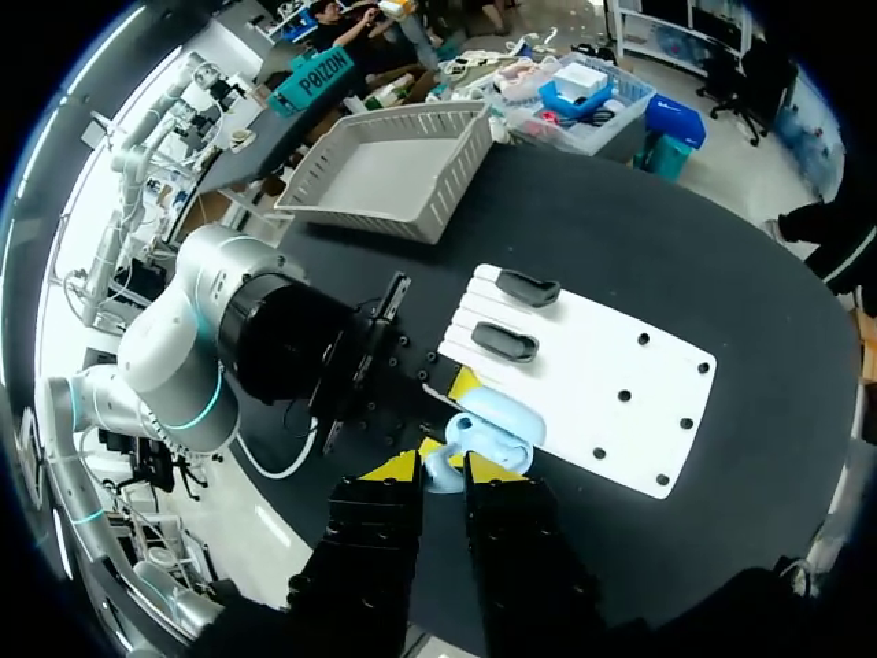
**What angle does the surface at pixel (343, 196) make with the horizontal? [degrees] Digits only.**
0

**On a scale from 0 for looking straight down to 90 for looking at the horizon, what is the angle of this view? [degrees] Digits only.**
27

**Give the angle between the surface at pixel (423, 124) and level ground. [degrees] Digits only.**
84

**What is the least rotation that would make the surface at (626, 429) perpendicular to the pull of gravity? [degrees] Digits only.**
1

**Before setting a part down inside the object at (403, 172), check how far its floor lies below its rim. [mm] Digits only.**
80

